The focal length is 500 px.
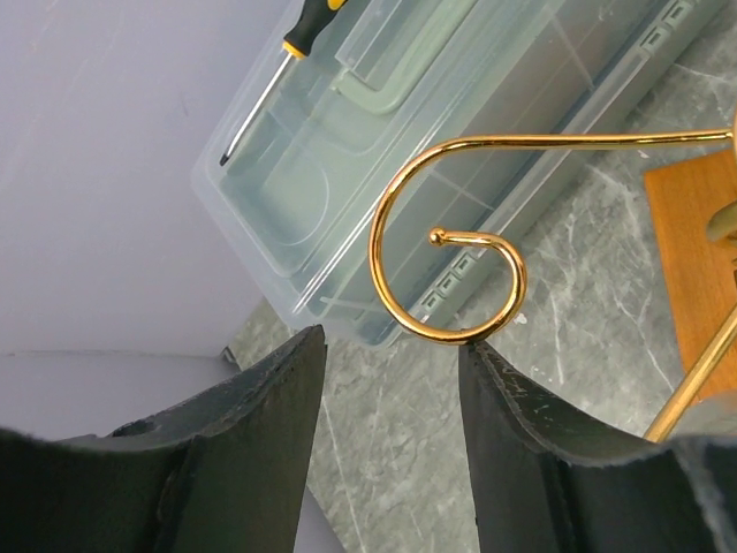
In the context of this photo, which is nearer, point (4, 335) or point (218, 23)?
point (218, 23)

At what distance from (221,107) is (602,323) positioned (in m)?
0.39

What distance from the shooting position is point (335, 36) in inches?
13.69

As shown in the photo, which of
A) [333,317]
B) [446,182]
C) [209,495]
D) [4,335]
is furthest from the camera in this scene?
[4,335]

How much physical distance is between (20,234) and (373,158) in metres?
0.34

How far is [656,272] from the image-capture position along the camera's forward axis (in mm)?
396

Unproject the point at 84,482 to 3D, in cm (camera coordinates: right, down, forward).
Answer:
(-2.6, 1.9, 4.7)

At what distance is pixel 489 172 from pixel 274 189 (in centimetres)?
15.5

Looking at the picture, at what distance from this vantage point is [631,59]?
12.73 inches

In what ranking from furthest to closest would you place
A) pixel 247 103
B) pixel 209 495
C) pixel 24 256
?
pixel 24 256, pixel 247 103, pixel 209 495

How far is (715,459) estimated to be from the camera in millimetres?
31

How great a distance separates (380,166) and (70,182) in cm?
29.1

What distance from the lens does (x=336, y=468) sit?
0.57 metres

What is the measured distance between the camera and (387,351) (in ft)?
1.79

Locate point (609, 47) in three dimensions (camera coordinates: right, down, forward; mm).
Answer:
(161, -153, 318)

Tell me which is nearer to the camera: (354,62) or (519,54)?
(519,54)

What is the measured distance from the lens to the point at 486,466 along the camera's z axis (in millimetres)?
92

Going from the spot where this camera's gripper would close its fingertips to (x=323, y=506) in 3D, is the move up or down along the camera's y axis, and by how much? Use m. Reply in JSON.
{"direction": "down", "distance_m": 0.246}

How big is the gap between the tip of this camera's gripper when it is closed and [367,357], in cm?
41.8

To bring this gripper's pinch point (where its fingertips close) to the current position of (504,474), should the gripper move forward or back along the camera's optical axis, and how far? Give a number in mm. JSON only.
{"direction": "back", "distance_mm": 75}

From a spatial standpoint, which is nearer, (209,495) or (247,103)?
(209,495)

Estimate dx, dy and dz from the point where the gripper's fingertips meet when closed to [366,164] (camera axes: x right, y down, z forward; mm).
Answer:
(-7, -90, 171)

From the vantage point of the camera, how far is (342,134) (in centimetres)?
33.5

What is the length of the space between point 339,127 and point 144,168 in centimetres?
22.5

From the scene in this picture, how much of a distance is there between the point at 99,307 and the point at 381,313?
0.34 meters

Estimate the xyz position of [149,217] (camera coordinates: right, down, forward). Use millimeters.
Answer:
(-214, -58, 508)

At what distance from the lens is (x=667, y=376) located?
0.38 m
